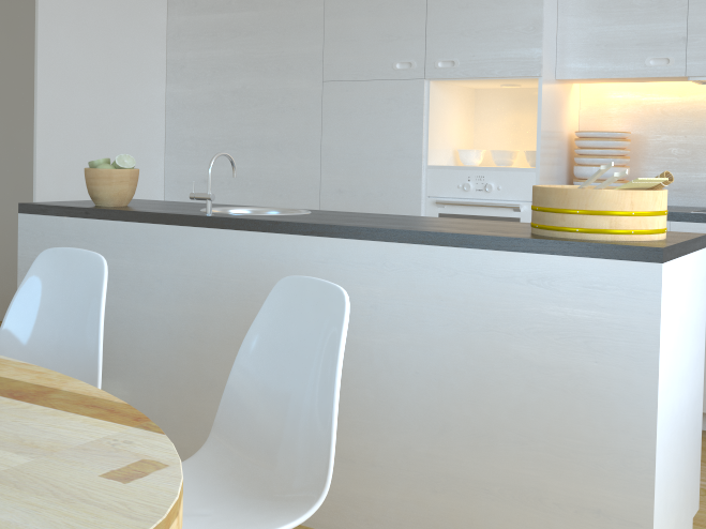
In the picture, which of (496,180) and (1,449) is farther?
(496,180)

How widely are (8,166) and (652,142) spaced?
4.09 meters

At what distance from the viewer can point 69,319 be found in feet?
8.13

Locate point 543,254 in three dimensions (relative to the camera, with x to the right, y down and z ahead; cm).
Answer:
(51, -3, 256)

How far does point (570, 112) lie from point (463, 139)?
60 centimetres

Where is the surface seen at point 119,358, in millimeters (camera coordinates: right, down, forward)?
(-833, 332, 3398)

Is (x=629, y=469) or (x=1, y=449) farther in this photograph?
(x=629, y=469)

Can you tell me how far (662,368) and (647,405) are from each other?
0.33 ft

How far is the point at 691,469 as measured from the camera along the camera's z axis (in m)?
2.88

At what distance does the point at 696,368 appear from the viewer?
2863 millimetres

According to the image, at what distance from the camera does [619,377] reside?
2.49 metres

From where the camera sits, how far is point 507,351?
2.64 meters

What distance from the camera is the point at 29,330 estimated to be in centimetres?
253

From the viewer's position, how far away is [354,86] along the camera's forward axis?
4874mm

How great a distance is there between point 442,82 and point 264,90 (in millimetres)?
1022

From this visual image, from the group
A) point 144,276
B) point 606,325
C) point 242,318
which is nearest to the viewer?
point 606,325

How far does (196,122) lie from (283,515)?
12.7ft

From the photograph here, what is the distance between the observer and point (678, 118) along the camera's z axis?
464 cm

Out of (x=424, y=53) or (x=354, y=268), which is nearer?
(x=354, y=268)

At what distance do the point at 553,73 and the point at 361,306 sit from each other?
2.15 m

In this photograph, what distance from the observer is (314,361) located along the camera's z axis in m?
1.98

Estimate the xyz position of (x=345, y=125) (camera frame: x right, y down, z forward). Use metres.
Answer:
(-0.04, -0.73, 4.92)

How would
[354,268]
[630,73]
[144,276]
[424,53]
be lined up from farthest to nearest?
[424,53], [630,73], [144,276], [354,268]
